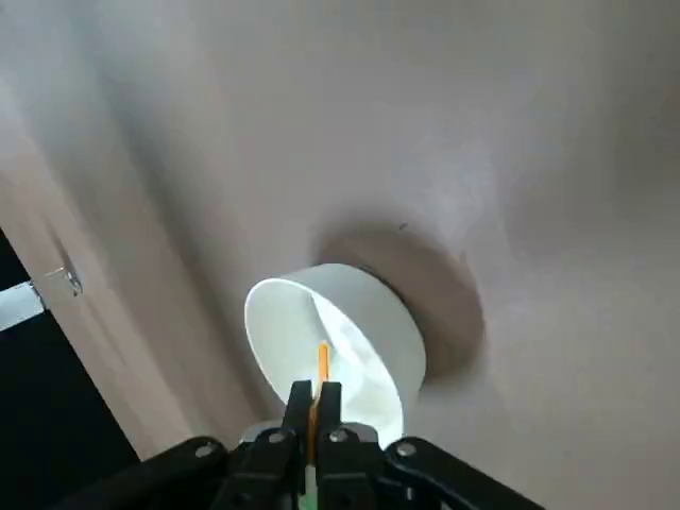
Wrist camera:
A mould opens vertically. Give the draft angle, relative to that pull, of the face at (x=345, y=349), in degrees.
77 degrees
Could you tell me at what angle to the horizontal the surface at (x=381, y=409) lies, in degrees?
49 degrees
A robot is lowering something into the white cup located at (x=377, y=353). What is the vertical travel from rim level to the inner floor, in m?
0.041 m
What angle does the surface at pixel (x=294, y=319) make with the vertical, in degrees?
31 degrees
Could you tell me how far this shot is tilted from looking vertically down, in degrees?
49 degrees
